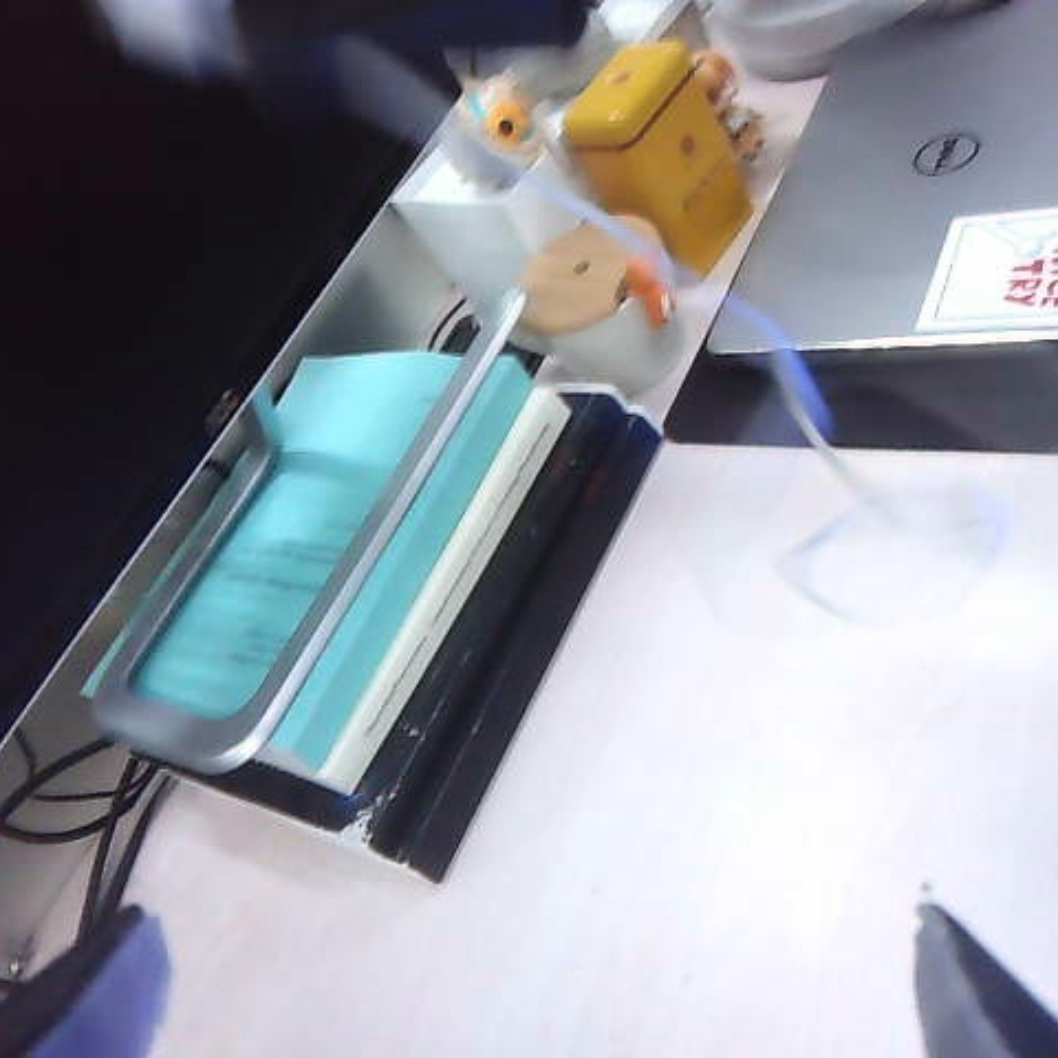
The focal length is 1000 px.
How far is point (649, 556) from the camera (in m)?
0.567
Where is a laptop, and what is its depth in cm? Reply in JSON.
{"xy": [953, 208], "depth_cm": 59.1}
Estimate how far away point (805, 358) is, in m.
0.583
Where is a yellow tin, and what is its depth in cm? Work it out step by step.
Position in the image: (649, 144)
Edge pixels: (611, 60), (705, 269)
Span in pixels = √((705 - 611)² + (269 - 60)²) = 229 px
Real span ≈ 14.6 cm
Distance from the camera = focal length · real span / span in pixels = 1000 · 14.6 / 229 = 63.8 cm
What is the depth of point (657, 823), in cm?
46.4
